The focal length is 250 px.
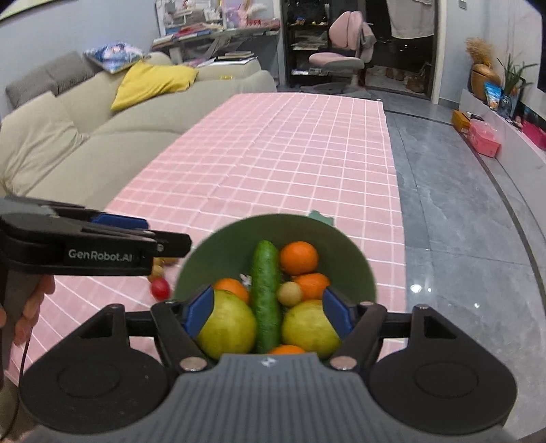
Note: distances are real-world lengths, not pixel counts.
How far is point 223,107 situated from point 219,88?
1.074 ft

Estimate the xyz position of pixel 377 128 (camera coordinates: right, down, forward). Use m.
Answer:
(0.305, -0.286, 0.642)

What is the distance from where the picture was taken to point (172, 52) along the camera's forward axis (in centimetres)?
153.1

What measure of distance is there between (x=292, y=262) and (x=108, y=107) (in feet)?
4.464

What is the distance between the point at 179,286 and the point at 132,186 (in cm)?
40.7

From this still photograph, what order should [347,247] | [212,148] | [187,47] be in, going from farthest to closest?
[187,47] → [212,148] → [347,247]

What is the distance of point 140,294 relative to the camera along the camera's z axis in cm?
32.4

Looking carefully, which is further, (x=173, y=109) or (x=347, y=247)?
(x=173, y=109)

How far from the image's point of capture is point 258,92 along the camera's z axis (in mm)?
1304

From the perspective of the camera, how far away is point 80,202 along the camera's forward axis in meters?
0.515

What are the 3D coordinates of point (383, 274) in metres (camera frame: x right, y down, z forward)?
(0.153, 0.061, 0.318)

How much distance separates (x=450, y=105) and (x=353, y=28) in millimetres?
1389

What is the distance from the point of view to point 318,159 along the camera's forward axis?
0.533 metres

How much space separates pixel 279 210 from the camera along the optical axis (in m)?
0.426

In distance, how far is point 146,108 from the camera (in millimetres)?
972

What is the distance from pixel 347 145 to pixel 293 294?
0.449 meters

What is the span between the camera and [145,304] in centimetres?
31.3

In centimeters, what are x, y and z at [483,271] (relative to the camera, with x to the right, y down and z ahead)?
(81.6, 16.1, 71.5)

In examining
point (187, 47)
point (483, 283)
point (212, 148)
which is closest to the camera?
point (212, 148)

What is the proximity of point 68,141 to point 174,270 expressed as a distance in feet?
2.916

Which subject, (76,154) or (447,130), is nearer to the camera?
(76,154)

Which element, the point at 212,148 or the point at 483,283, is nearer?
the point at 212,148

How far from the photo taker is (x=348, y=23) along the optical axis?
1.531m
